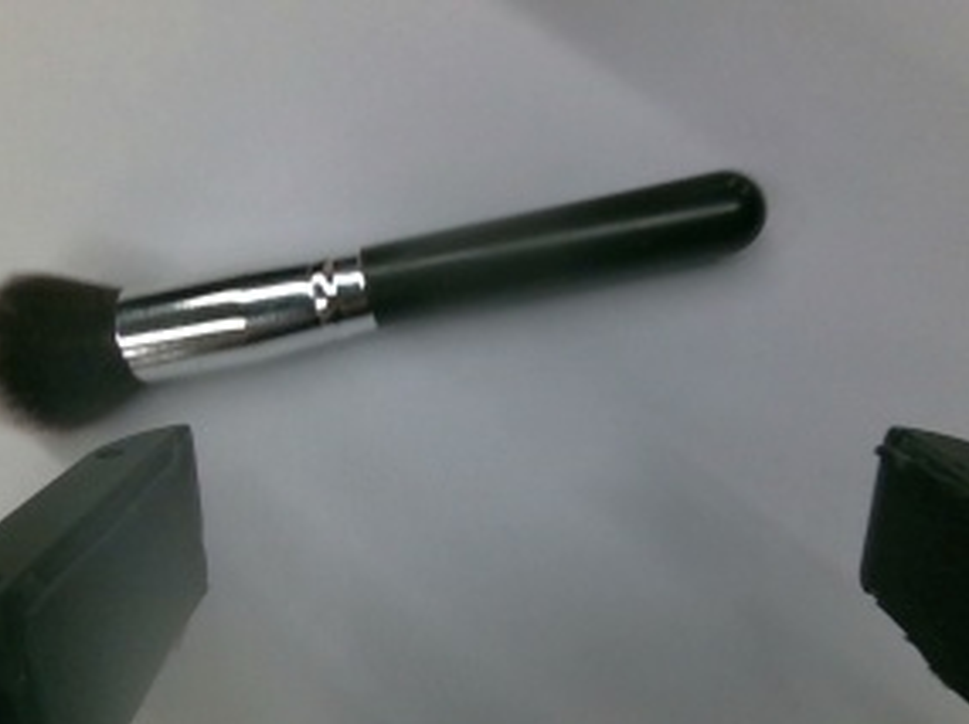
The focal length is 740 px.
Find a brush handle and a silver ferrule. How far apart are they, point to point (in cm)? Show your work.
Brush handle: pixel (668, 226), depth: about 14.1 cm
Silver ferrule: pixel (243, 317), depth: about 14.7 cm
Difference in the image plane: about 8.5 cm
Depth difference = 14.7 - 14.1 = 0.6 cm
Total distance = sqrt(difference in the image plane^2 + depth difference^2) = sqrt(8.5^2 + 0.6^2) = 8.5 cm
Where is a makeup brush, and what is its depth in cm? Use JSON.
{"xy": [76, 345], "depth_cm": 14.3}
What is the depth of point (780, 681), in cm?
14.7
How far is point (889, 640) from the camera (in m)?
0.145
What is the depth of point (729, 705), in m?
0.148
